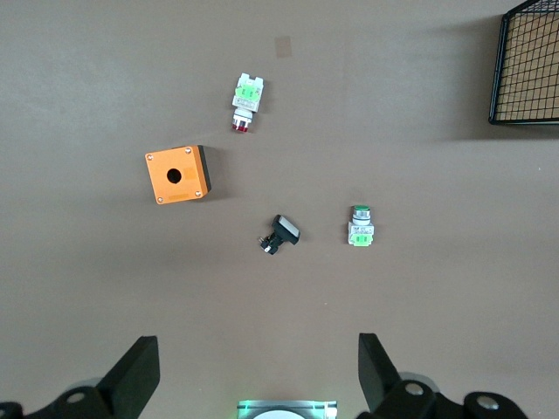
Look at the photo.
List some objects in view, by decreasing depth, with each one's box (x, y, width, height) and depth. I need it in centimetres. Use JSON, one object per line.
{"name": "black wire mesh basket", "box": [489, 0, 70, 124], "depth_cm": 51.1}
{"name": "orange control box", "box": [145, 146, 66, 58], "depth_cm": 50.8}
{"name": "white push button with red tip", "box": [232, 73, 32, 60], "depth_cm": 50.3}

